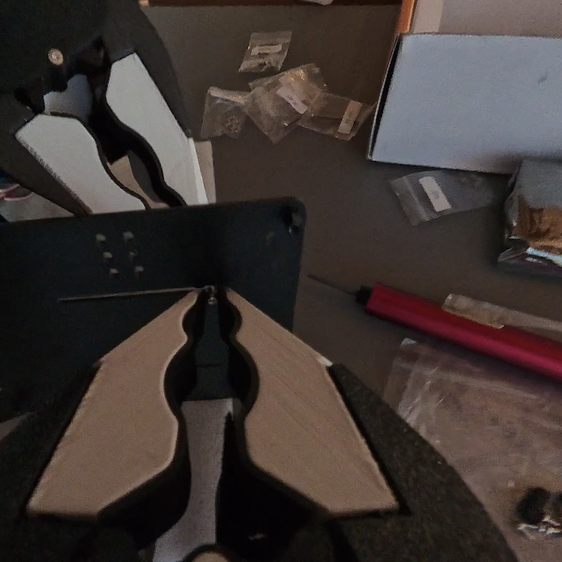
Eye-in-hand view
Is pixel (534,509) at less than 10 centimetres from the camera? Yes or no?
=> no
Measure how far pixel (196,270) and pixel (109,142) are from each other. I need it in centimeters. Leave out the unit.
=> 9.6
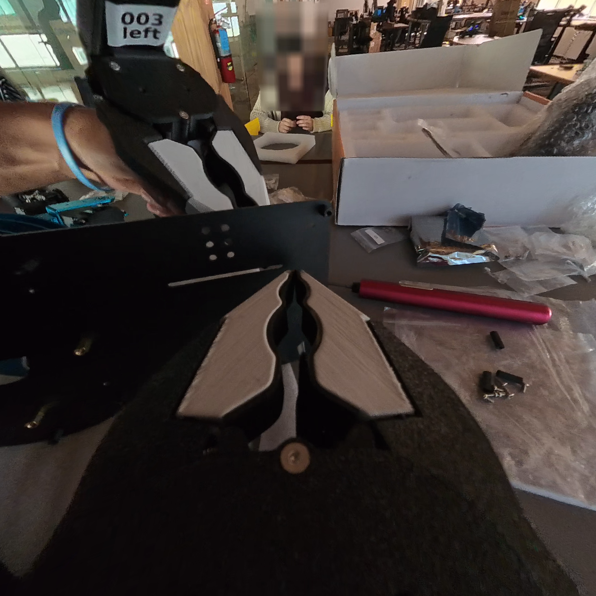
Is pixel (79,280) at less than 30 centimetres from the camera? Yes or no?
=> yes
Measure how far pixel (97,206) and pixel (39,109) are from each other. I need it in centimeters. Leave out the unit.
=> 11.6
